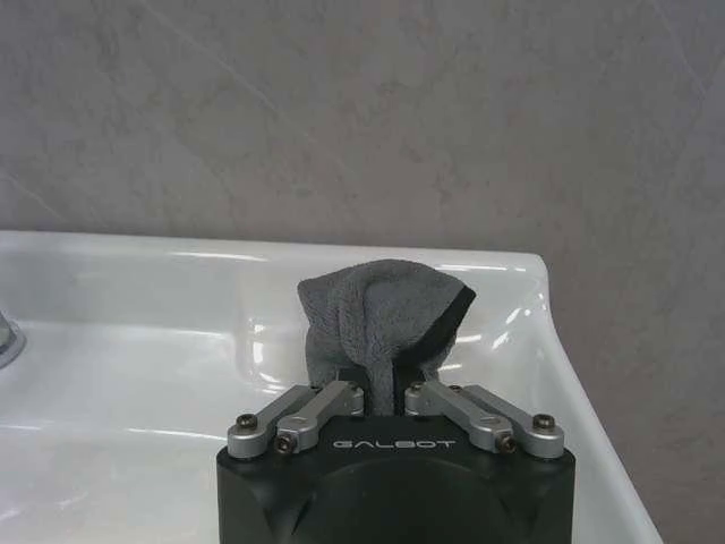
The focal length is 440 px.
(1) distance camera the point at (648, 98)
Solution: ~10.9in
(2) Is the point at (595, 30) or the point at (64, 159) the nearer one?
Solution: The point at (595, 30)
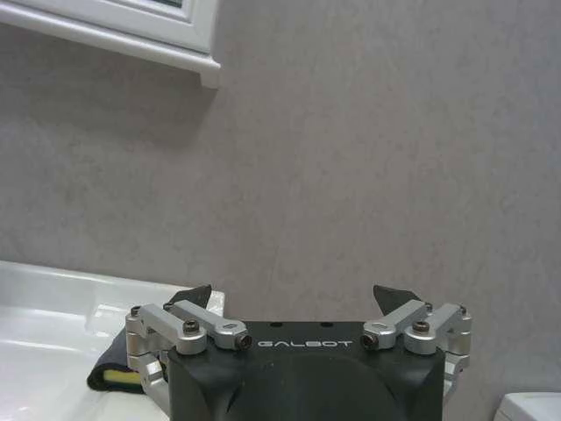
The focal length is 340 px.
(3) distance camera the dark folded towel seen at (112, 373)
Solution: ~16.3in
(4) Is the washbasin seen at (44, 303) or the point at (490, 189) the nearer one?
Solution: The washbasin seen at (44, 303)
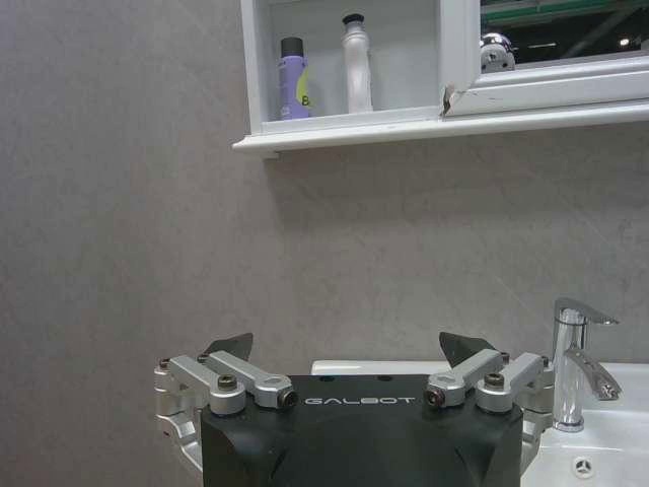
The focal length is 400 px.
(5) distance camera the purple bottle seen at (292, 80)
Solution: ~23.2in
